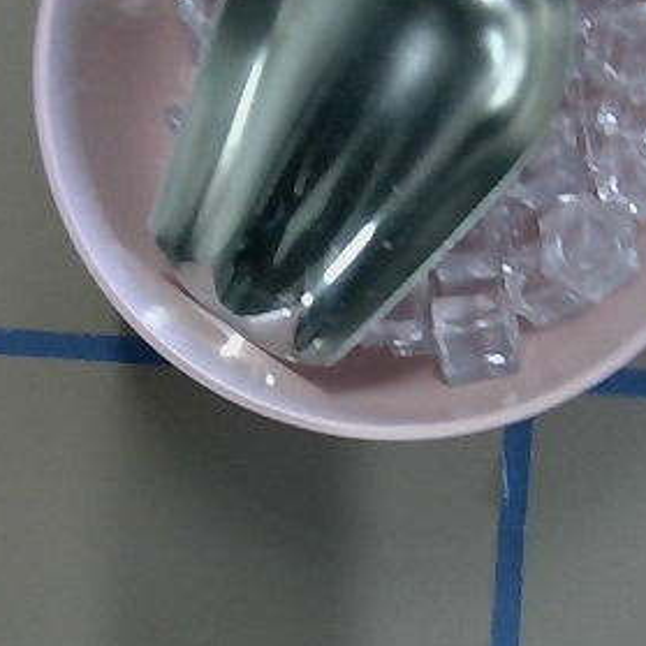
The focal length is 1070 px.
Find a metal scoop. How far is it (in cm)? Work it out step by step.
Pixel: (383, 70)
Endpoints: (227, 1), (542, 125)
Apparent span = √((542 − 227)² + (125 − 1)²) = 339 px
Physical span ≈ 9.5 cm
Distance = focal length × physical span ÷ apparent span = 1070 × 9.5 ÷ 339 = 30.0 cm
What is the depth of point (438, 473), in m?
0.39
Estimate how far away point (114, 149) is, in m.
0.33
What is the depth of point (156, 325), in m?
0.30
